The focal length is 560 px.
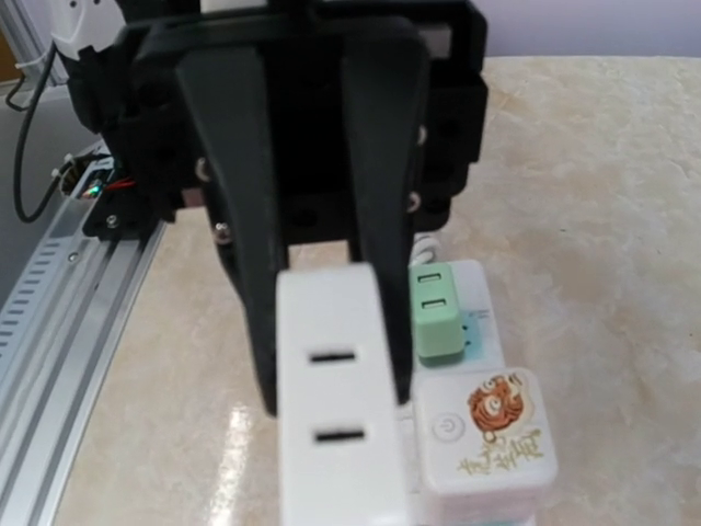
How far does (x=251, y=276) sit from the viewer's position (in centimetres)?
9.9

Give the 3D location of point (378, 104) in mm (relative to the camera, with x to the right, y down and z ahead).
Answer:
(7, -34, 117)

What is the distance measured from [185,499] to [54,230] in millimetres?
308

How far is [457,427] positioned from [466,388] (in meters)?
0.02

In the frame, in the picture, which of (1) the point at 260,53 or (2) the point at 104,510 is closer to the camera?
(1) the point at 260,53

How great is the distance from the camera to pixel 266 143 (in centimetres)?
11.3

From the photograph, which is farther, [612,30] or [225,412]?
[612,30]

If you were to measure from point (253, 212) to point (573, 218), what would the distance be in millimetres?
366

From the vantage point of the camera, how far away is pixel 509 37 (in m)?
0.61

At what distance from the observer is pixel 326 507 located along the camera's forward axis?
7.0cm

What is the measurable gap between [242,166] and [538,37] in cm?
60.8

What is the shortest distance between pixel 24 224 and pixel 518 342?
0.47 m

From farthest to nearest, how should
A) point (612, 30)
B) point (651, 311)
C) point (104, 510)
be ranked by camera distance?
point (612, 30)
point (651, 311)
point (104, 510)

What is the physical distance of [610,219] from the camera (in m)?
0.41

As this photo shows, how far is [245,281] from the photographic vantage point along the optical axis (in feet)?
0.33

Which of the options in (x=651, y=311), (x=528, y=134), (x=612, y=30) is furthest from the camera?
(x=612, y=30)

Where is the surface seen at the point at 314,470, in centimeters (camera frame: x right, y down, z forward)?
(-0.4, 2.8, 7.3)

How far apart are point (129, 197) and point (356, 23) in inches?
16.11

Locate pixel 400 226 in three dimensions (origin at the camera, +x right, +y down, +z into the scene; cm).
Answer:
(1.1, -0.7, 10.7)

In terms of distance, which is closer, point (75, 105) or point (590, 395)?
point (590, 395)

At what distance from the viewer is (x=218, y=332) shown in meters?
0.39

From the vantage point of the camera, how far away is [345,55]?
0.12m

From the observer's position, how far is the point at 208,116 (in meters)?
0.11
